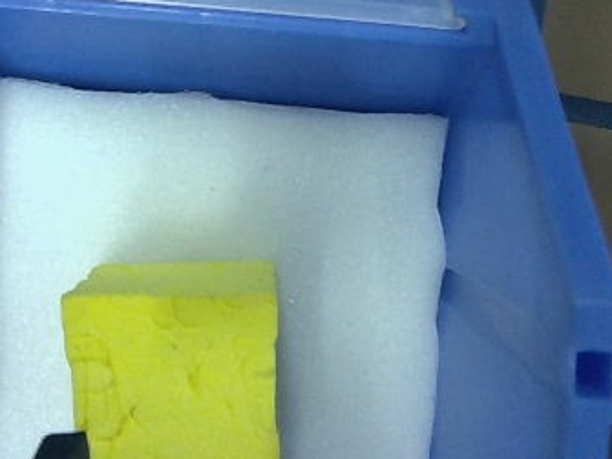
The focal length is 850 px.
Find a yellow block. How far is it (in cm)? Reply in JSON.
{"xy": [168, 341], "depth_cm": 22.4}
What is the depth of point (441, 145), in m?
0.284
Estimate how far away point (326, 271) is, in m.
0.284
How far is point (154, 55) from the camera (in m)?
0.267
